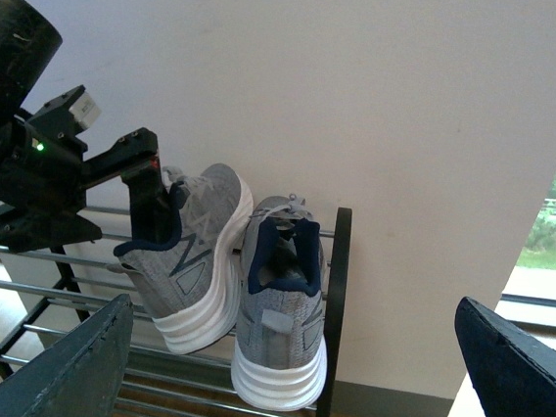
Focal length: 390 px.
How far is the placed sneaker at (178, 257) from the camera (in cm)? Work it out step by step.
Physical span ≈ 14.8 cm
Edges: (166, 345), (190, 177)
Span in pixels = √((190 - 166)² + (345 - 177)²) = 170 px
Depth = focal length · physical span / span in pixels = 390 · 14.8 / 170 = 34.0 cm
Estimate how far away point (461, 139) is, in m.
0.47
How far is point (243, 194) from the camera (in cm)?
36.4
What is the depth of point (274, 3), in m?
0.43
